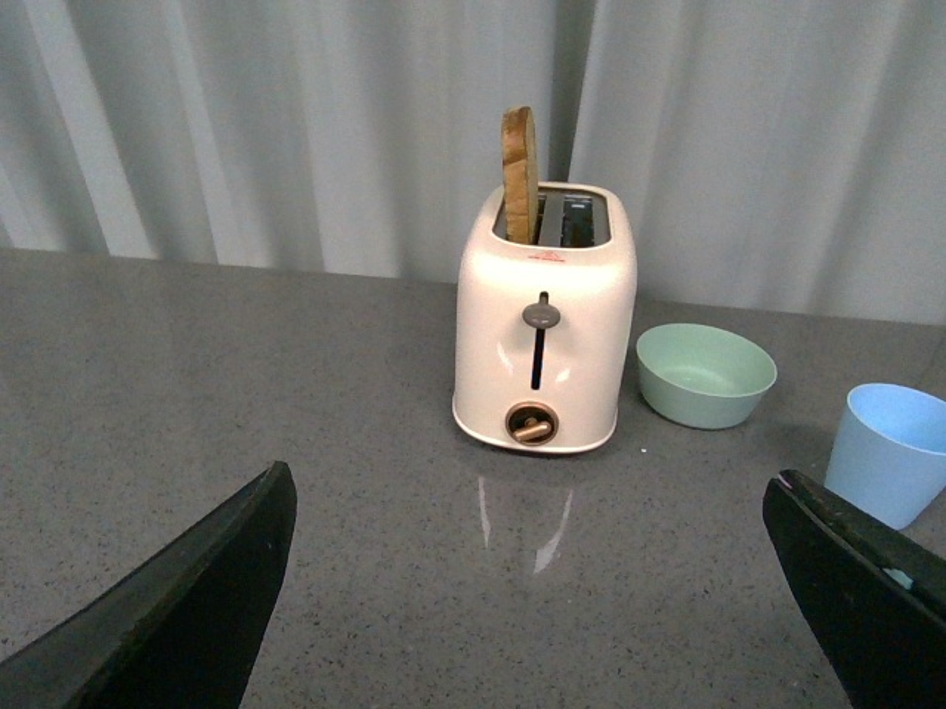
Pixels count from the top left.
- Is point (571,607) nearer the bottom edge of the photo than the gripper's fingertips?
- yes
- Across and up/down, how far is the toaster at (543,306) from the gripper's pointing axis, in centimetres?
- right: 4 cm and down: 9 cm
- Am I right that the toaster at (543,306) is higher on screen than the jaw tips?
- yes
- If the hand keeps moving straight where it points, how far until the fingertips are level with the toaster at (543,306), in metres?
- about 0.26 m
